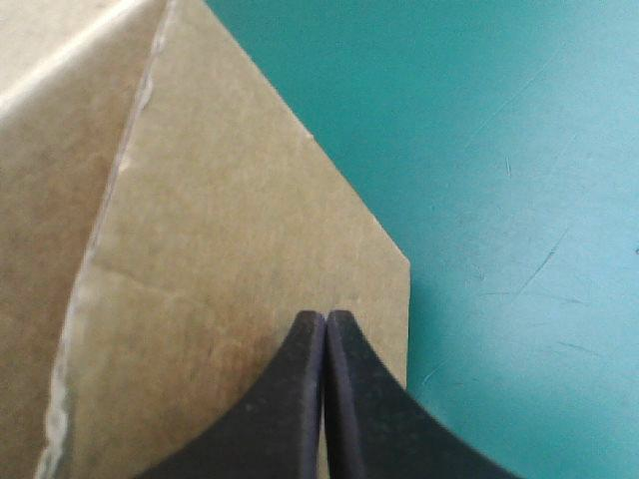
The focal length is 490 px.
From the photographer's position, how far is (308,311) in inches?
4.59

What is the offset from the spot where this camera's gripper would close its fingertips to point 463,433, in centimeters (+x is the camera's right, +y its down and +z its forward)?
(6.9, 7.3, 11.9)

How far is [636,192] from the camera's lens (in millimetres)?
247

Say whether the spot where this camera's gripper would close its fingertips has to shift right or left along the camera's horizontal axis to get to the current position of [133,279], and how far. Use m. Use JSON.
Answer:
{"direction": "left", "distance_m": 0.035}

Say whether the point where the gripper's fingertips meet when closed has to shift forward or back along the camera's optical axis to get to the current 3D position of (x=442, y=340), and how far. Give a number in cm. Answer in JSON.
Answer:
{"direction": "forward", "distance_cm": 13.5}

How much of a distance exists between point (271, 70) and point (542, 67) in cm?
18.5

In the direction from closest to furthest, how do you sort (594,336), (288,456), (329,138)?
(288,456) < (594,336) < (329,138)

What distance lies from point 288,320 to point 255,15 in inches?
12.69

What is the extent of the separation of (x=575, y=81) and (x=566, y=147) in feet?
0.134

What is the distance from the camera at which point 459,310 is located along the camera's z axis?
0.846 feet

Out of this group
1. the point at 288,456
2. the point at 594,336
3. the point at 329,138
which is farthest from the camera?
the point at 329,138

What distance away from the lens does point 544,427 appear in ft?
0.752

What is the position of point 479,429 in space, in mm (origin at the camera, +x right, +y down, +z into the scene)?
(77, 103, 239)

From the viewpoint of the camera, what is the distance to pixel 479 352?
0.248 metres

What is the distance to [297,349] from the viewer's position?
0.097 metres

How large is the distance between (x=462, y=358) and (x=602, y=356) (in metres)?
0.062

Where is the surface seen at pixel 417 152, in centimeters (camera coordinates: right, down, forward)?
(6.0, -3.9, 30.0)

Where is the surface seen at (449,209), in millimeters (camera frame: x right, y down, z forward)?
(74, -4, 280)

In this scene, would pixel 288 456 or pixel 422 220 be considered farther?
pixel 422 220

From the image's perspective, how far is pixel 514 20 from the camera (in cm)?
30.8

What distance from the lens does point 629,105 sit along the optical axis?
262 mm

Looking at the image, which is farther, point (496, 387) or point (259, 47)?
point (259, 47)

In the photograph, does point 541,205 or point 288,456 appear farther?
point 541,205

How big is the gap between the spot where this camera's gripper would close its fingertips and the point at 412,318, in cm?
15.7

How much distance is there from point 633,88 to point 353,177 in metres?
0.158

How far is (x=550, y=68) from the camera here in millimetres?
286
